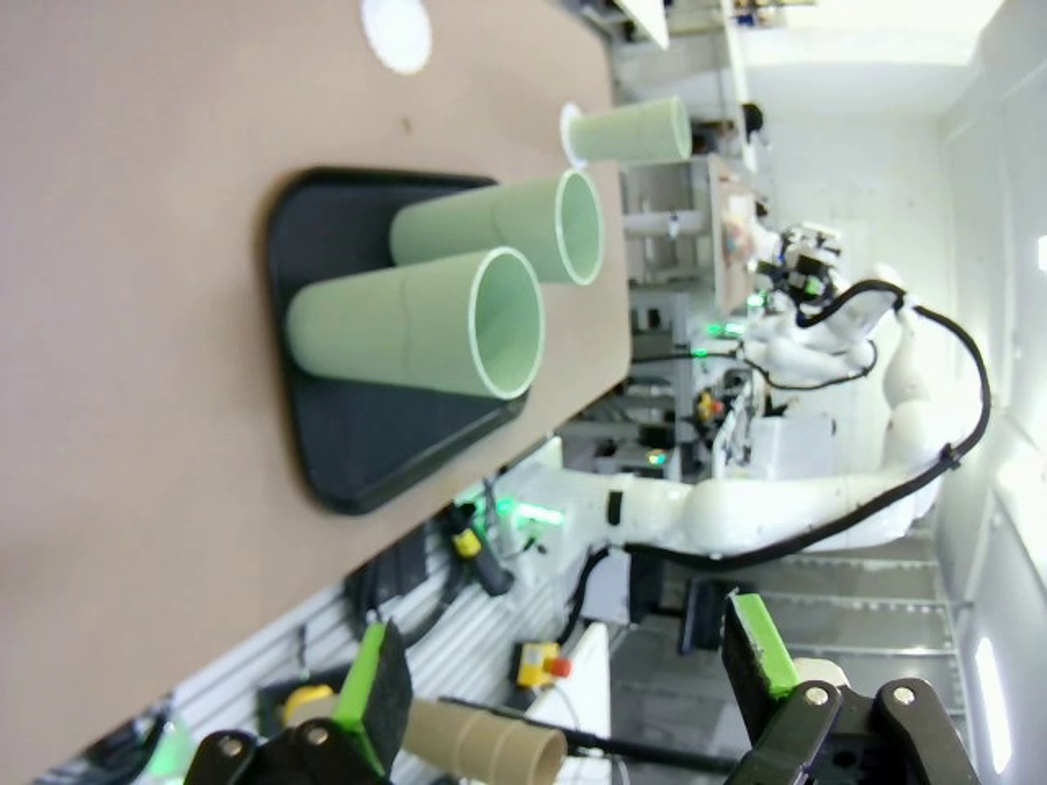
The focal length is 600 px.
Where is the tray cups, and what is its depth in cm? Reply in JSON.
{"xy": [417, 319], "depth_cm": 32.0}
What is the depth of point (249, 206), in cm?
34.9
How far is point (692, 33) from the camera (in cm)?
297.9
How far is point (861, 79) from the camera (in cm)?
306.0
